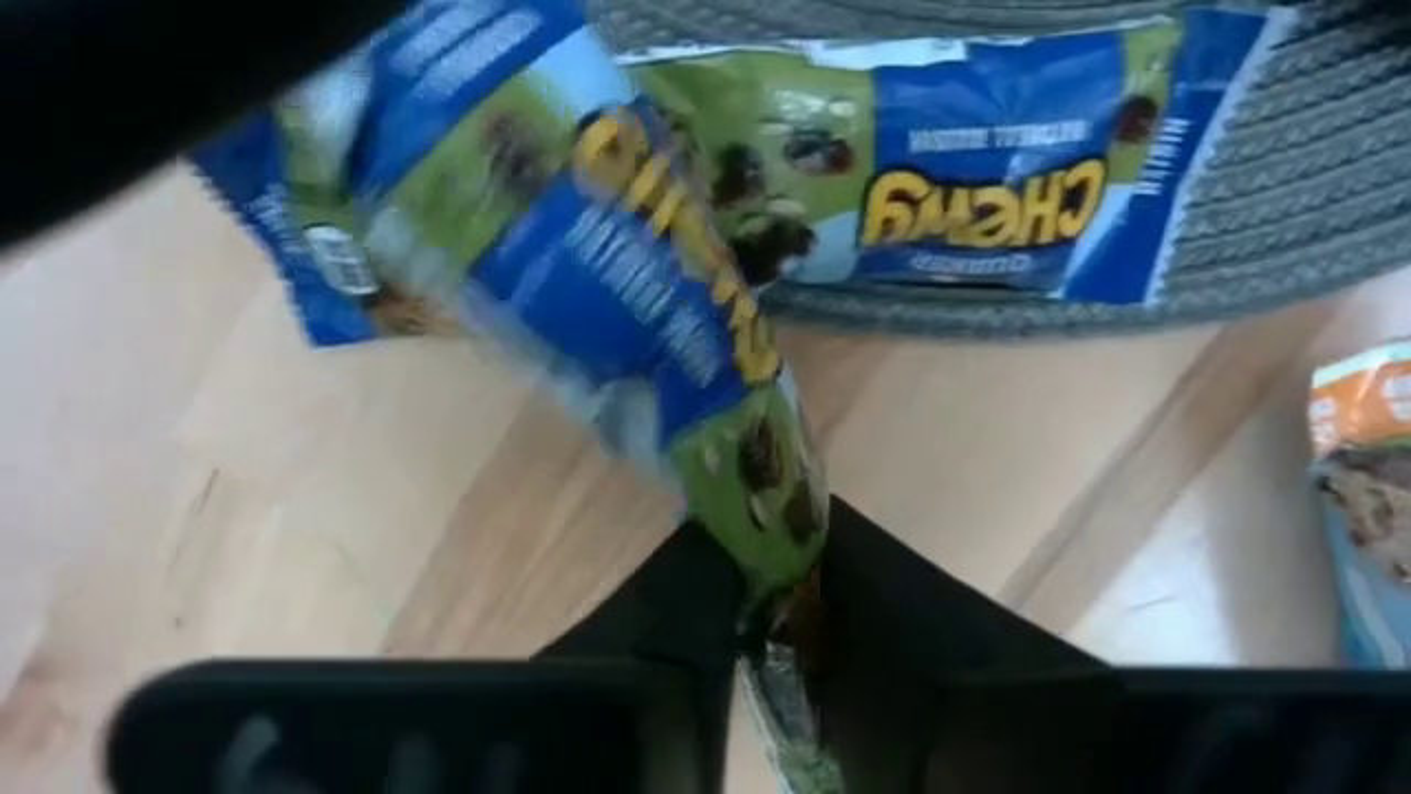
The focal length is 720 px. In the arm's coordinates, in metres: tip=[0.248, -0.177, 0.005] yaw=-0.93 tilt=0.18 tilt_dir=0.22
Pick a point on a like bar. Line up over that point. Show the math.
Like bar: at (968, 179)
Going straight down, the gripper lands at: (777, 529)
Gap right in the picture ≈ 0.022 m
Gap up in the picture ≈ 0.051 m
Picture right, in the arm's axes = (cos(yaw), sin(yaw)) = (cos(-0.93), sin(-0.93)) = (0.598, -0.802)
Picture up, in the arm's axes = (-sin(yaw), cos(yaw)) = (0.802, 0.598)
Move = gap right · picture right + gap up · picture up = 0.022 · (0.598, -0.802) + 0.051 · (0.802, 0.598) = (0.054, 0.013) m
New position = tip + move = (0.248, -0.177) + (0.054, 0.013) = (0.302, -0.164) m
Length of the move = √(0.054² + 0.013²) = 0.056 m
Lined up to begin with (within 0.02 m)? 0.056 ≥ 0.02, so no
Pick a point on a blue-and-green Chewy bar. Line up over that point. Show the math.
Blue-and-green Chewy bar: at (596, 263)
Going straight down, the gripper lands at: (777, 529)
Gap right in the picture ≈ -0.024 m
Gap up in the picture ≈ 0.040 m
Picture right, in the arm's axes = (cos(yaw), sin(yaw)) = (cos(-0.93), sin(-0.93)) = (0.598, -0.802)
Picture up, in the arm's axes = (-sin(yaw), cos(yaw)) = (0.802, 0.598)
Move = gap right · picture right + gap up · picture up = -0.024 · (0.598, -0.802) + 0.040 · (0.802, 0.598) = (0.018, 0.043) m
New position = tip + move = (0.248, -0.177) + (0.018, 0.043) = (0.266, -0.134) m
Length of the move = √(0.018² + 0.043²) = 0.047 m
Lined up to begin with (within 0.02 m)? 0.047 ≥ 0.02, so no
